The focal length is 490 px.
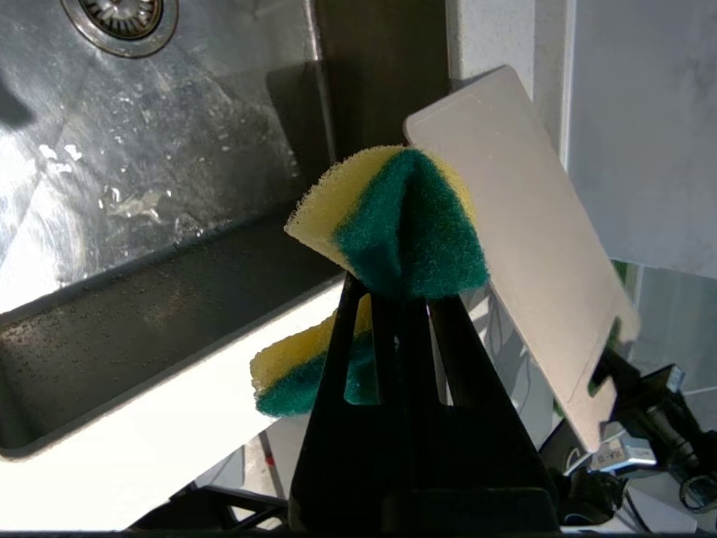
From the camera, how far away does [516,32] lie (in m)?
0.57

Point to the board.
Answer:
(529, 239)

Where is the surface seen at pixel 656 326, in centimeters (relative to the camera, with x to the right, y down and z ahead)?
(66.2, 12.7, 108.4)

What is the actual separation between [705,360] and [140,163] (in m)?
1.14

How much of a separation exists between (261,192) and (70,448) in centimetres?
38.7

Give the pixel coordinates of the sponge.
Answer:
(406,225)

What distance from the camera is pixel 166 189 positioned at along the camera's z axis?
1.792 ft

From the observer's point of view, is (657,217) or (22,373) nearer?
(22,373)

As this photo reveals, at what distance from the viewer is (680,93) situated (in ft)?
1.77

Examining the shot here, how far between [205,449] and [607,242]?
56.0 centimetres

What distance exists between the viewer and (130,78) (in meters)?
0.50

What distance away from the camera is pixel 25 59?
1.422ft

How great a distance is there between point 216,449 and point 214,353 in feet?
0.28

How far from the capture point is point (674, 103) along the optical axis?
1.790 feet

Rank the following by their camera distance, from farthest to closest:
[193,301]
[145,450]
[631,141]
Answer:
[631,141]
[193,301]
[145,450]

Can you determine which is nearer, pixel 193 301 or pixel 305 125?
pixel 193 301

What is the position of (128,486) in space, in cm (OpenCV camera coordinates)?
(-17.2, 16.2, 35.7)

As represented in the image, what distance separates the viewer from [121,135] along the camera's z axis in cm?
50.3

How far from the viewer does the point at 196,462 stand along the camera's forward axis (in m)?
0.40
